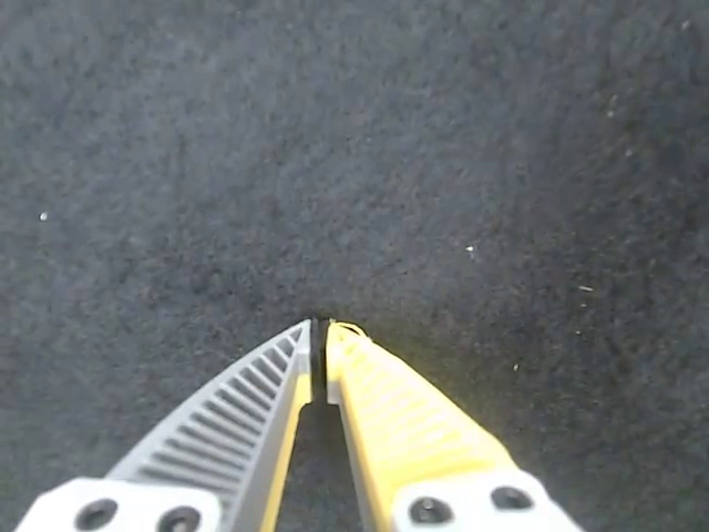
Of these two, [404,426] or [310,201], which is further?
[310,201]

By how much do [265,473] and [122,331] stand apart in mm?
69

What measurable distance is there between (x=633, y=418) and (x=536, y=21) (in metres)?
0.104

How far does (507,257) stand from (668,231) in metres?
0.037

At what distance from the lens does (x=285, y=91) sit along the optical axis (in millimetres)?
118

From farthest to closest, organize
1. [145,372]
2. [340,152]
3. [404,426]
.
[145,372]
[340,152]
[404,426]

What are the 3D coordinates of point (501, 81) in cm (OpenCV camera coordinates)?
(3.6, -4.0, 11.3)

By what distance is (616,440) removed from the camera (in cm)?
13.8

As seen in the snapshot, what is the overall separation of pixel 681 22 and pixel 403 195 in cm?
6.8

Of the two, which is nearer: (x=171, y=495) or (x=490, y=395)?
(x=171, y=495)

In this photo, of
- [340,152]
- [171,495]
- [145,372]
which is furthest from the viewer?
[145,372]

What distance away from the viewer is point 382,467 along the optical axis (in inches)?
3.28

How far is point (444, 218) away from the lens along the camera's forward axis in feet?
0.405

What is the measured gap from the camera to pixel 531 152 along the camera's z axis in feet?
0.385

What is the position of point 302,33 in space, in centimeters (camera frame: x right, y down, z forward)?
(-0.9, -5.1, 11.4)

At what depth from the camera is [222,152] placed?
122 mm

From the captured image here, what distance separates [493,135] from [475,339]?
5.2 centimetres

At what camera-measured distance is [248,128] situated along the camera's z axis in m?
0.120

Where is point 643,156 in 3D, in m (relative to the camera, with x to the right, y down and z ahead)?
(0.069, -0.024, 0.116)

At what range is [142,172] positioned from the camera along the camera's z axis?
12.5cm

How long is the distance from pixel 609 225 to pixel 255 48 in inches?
3.67

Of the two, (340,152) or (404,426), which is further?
(340,152)

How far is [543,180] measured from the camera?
119 millimetres
